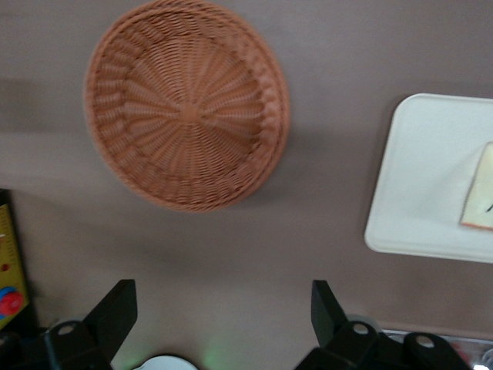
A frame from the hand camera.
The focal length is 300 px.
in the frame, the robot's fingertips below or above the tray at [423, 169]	below
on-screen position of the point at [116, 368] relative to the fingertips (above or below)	below
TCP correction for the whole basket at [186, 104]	left by 8.2 cm / up by 13.1 cm
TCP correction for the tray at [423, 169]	right by 29.3 cm / up by 3.0 cm
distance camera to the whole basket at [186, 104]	45.8 cm
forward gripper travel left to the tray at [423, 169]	31.9 cm
